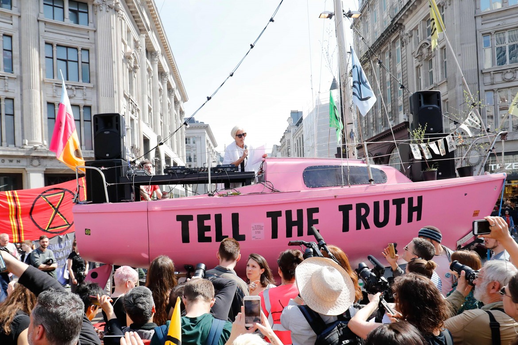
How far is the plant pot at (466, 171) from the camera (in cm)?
857.0
